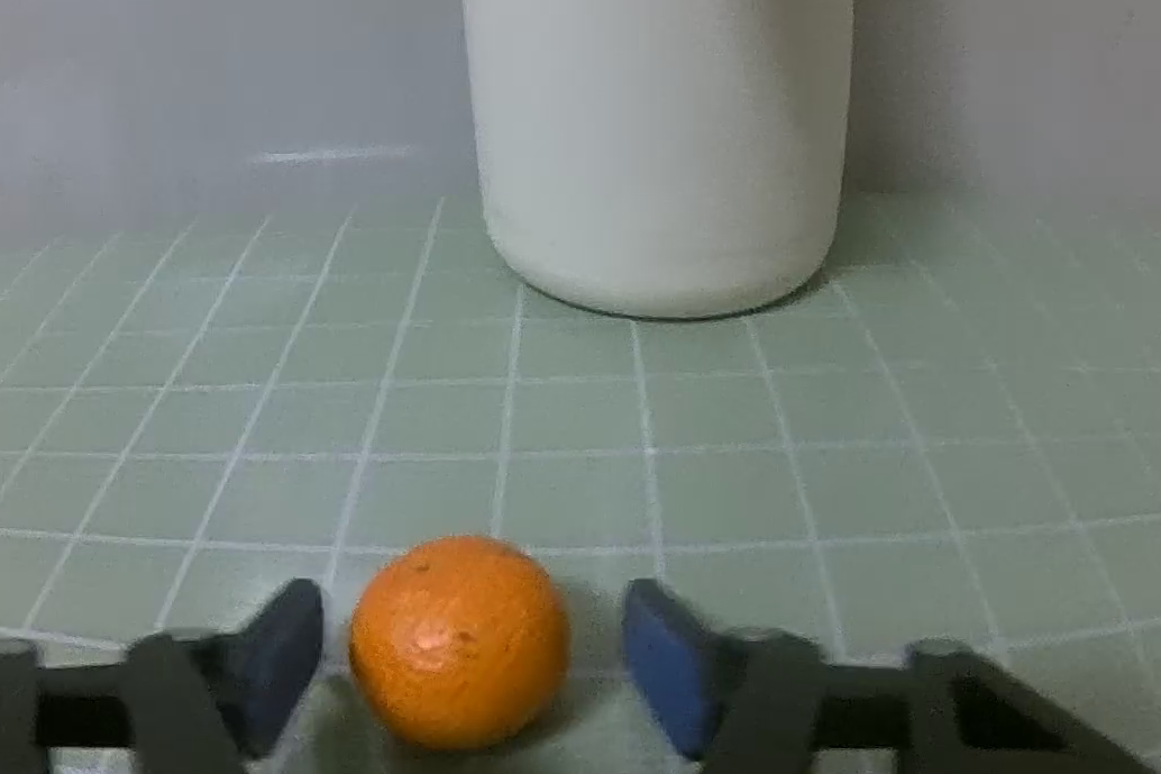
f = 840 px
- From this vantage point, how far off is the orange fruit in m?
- Roughly 0.127 metres.
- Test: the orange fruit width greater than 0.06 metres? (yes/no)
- No.
